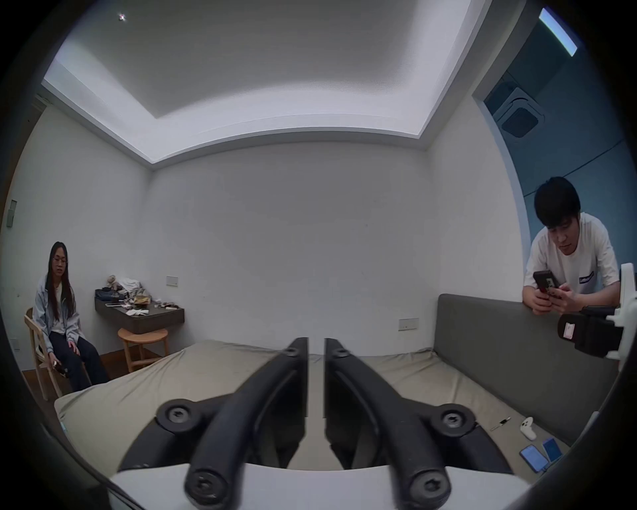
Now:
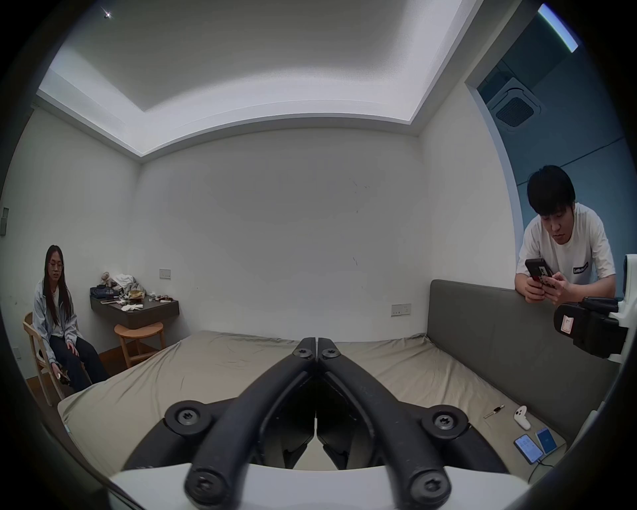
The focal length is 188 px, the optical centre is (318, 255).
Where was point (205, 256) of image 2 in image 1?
[213, 265]
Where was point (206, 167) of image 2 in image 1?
[217, 177]
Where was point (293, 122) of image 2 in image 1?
[304, 135]
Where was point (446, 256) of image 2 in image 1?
[454, 270]
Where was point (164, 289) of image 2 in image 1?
[170, 296]
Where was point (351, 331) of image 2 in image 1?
[358, 344]
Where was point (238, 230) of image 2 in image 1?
[247, 241]
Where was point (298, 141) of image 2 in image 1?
[308, 154]
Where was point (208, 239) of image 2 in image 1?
[217, 249]
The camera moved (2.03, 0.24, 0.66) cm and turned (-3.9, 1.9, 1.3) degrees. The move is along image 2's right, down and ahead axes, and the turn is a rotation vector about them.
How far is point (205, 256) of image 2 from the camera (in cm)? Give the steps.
In image 1: (213, 265)
Lens distortion: too large to triangulate
Depth ≈ 146.9 cm
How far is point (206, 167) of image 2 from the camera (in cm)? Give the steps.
In image 1: (217, 177)
Lens distortion: too large to triangulate
Depth ≈ 151.0 cm
